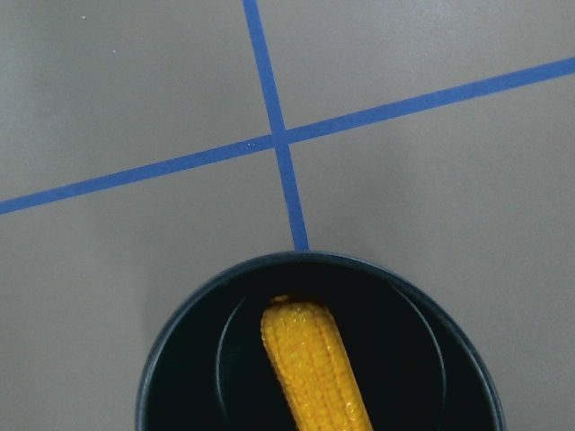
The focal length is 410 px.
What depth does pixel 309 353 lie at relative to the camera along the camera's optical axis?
0.777 feet

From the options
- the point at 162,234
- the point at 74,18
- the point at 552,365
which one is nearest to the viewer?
the point at 552,365

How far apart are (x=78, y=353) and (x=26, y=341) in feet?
0.154

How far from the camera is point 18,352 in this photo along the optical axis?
0.326m

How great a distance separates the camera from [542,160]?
259mm

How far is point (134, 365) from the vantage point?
307 millimetres

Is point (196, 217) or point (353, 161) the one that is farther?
point (196, 217)

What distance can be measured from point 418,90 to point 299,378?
0.197m

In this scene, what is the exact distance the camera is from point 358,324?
0.272m

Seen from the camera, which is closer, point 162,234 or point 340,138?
point 340,138

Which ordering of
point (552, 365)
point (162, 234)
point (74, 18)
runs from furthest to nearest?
point (74, 18), point (162, 234), point (552, 365)

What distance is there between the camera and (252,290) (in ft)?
0.937

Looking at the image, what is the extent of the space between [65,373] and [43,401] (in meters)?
0.030

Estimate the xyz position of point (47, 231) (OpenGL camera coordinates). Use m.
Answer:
(-0.189, -0.013, -0.325)

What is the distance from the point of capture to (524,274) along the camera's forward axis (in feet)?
0.850

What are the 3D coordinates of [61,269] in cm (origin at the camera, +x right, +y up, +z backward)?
(-17.6, -4.3, -32.2)

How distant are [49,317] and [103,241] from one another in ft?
0.247

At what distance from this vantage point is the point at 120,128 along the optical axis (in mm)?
317

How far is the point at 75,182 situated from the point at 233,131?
13.3 cm

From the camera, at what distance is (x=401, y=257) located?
0.898ft

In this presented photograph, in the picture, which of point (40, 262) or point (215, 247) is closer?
point (215, 247)

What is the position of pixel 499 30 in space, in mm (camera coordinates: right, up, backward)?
(137, 119, -267)

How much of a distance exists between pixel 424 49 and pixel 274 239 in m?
0.163
